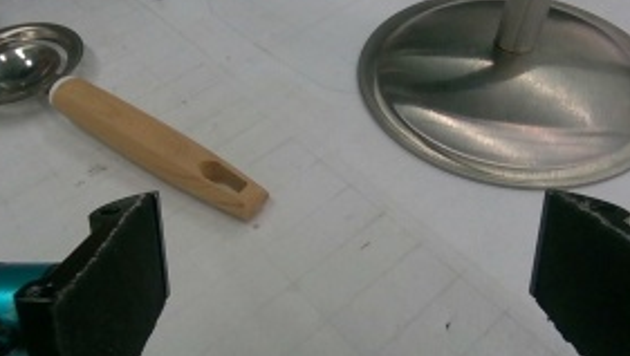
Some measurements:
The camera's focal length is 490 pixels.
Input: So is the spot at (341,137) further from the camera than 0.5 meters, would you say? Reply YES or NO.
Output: NO.
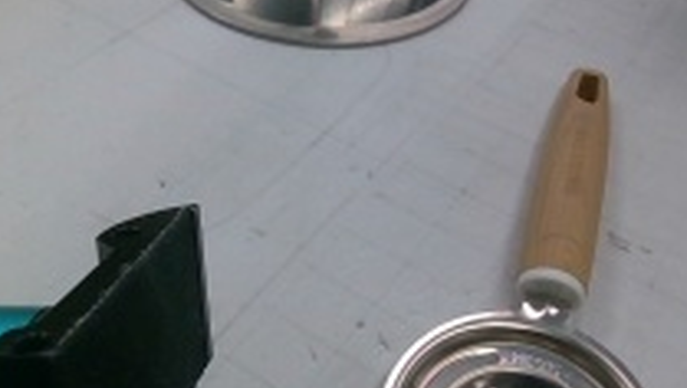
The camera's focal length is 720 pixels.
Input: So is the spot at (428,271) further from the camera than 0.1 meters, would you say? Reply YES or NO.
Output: YES.
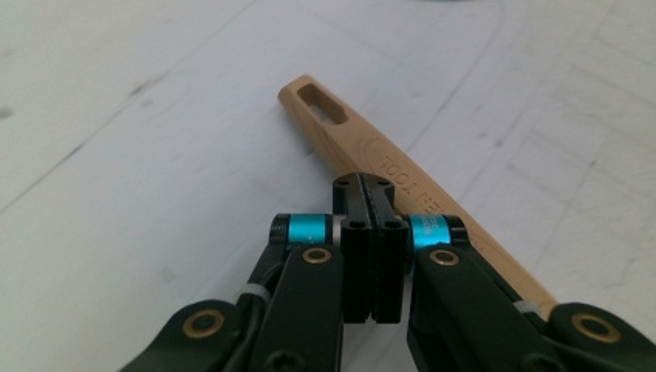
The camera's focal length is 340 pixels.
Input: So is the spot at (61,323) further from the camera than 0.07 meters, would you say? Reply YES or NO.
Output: YES.
